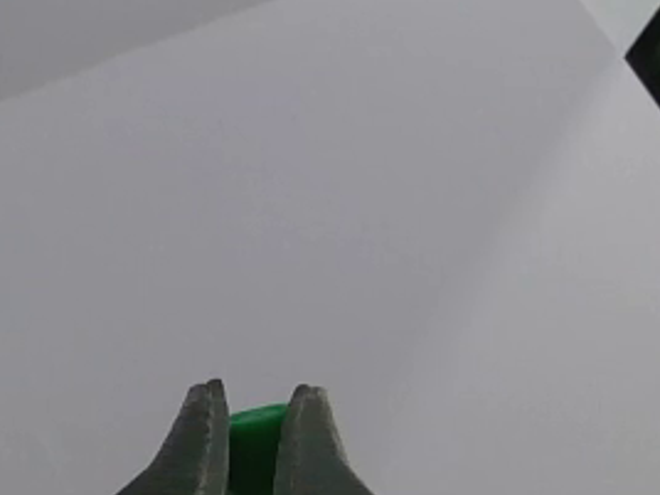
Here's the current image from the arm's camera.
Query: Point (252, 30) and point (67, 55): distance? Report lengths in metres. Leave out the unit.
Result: 0.167
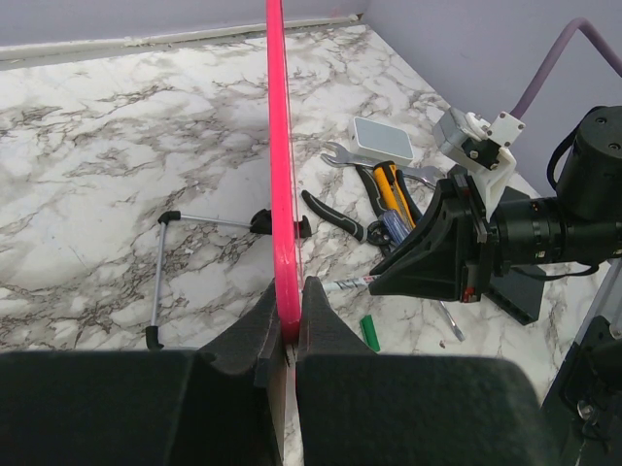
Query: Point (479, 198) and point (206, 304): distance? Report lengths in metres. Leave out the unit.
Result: 0.271
